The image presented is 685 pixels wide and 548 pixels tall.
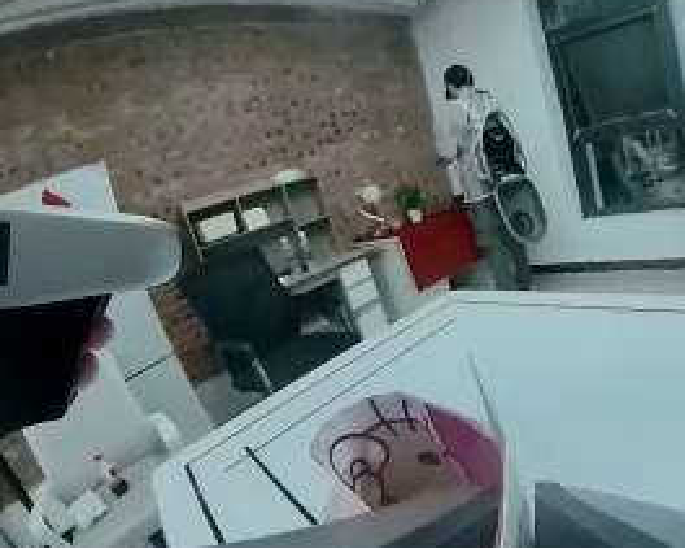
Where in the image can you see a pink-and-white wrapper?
[385,458]

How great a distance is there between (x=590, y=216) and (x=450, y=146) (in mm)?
1300

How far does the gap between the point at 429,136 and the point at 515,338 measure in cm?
318.6

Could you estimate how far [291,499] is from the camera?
35.6 cm

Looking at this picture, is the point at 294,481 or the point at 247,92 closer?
the point at 294,481

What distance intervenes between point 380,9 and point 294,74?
1.000 meters

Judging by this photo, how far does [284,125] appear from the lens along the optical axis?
269.9 cm

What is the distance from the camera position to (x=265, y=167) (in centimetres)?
264.0

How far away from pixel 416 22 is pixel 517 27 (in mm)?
1025

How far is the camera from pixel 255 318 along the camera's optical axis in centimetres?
203.1

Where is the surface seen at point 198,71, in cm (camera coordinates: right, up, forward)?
(-93.2, 118.8, 242.0)

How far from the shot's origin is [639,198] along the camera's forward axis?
7.619 feet

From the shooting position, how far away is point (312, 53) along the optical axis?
2.799 meters

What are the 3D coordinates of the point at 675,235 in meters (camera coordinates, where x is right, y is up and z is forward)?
(2.180, 0.311, 1.981)

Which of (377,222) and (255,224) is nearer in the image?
(255,224)

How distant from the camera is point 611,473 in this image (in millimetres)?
211

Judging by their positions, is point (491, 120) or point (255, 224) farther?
point (255, 224)

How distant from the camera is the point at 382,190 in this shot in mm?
3088
